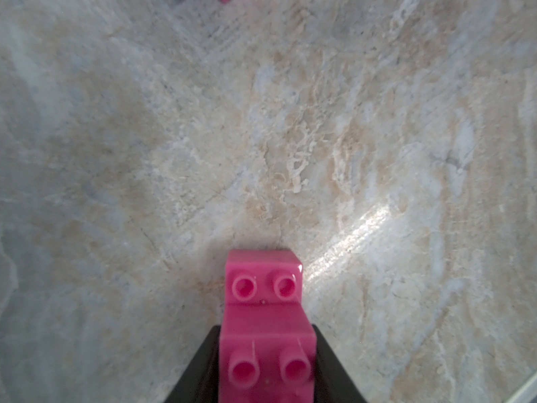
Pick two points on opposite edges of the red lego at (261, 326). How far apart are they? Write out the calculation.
Actual size ~ 3.1 cm
Edge pixels: (221, 326), (312, 327)
Size in pixels = sqrt((312 - 221)**2 + (327 - 326)**2) = 91 px
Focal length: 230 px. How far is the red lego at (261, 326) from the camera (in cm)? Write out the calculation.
Depth = focal length * actual size / size in pixels = 230 * 3.1 / 91 = 7.8 cm
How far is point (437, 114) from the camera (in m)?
0.118
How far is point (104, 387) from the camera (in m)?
0.104
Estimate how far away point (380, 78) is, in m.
0.115
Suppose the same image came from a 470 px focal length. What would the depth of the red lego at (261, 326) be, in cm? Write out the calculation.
Depth = focal length * actual size / size in pixels = 470 * 3.1 / 91 = 16.0 cm
